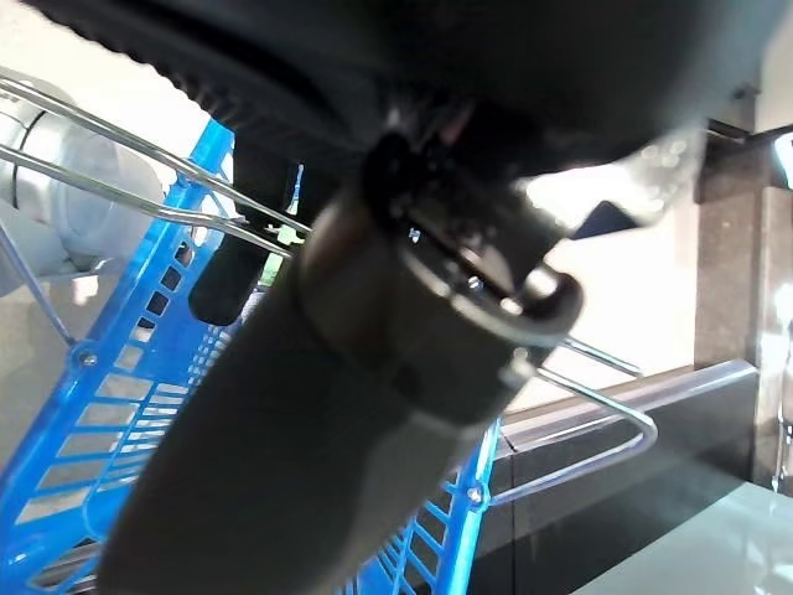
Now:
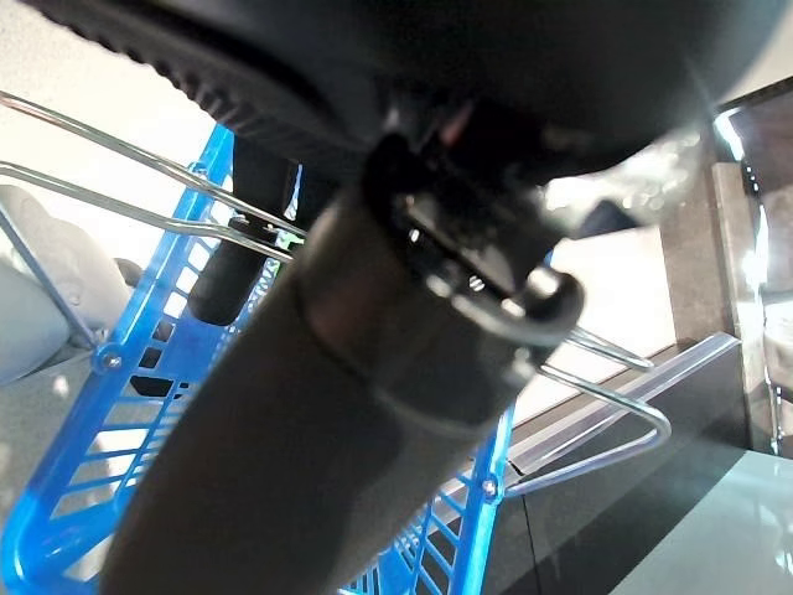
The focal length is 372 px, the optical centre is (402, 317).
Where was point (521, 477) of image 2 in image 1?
[514, 454]
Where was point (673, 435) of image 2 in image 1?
[672, 449]
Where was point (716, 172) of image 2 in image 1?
[766, 196]
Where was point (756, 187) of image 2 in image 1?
out of view
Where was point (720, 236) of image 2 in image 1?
[758, 262]
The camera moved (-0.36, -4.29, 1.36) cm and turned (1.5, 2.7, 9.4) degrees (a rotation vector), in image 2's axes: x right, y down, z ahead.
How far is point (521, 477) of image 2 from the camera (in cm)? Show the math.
Match in image 1: (514, 454)
Lens distortion: small
With the camera's turn undone = (514, 454) rotated by (-1.5, -2.7, -9.4) degrees = (518, 444)
Disparity in y = 444 - 477 = -33 px
Pixels from centre = 444 - 317 = 127 px
Depth = (focal length * move down - pixels from centre * move ahead) / disparity = (372 * (-4.29) - 127 * 1.36) / (-33) = (-1595.88 - 172.72) / (-33) = -1768.6 / (-33) = 53.6 cm
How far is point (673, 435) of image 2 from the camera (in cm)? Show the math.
Match in image 1: (672, 449)
Lens distortion: small
With the camera's turn undone = (672, 449) rotated by (-1.5, -2.7, -9.4) degrees = (666, 412)
Disparity in y = 412 - 435 = -23 px
Pixels from centre = 412 - 317 = 95 px
Depth = (focal length * move down - pixels from centre * move ahead) / disparity = (372 * (-4.29) - 95 * 1.36) / (-23) = (-1595.88 - 129.2) / (-23) = -1725.08 / (-23) = 75.0 cm
